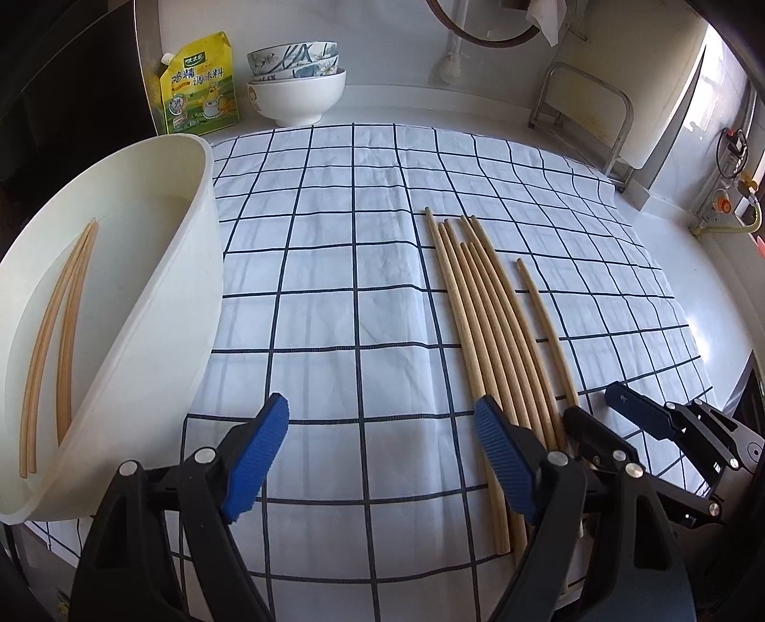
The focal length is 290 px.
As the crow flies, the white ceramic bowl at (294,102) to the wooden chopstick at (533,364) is 37.0 centimeters.
